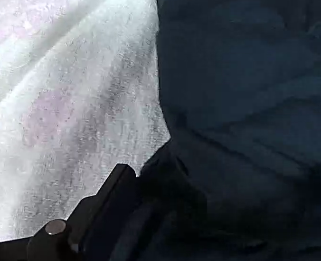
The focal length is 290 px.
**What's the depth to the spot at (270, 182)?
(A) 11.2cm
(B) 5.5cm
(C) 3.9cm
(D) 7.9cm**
A

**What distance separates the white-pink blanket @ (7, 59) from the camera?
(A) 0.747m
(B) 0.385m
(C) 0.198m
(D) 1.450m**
C

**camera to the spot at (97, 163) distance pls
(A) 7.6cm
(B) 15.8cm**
B

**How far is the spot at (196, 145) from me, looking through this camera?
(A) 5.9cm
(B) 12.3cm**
B

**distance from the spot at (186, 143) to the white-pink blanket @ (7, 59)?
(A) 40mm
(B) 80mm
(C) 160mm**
C

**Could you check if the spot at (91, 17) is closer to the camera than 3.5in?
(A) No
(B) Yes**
A

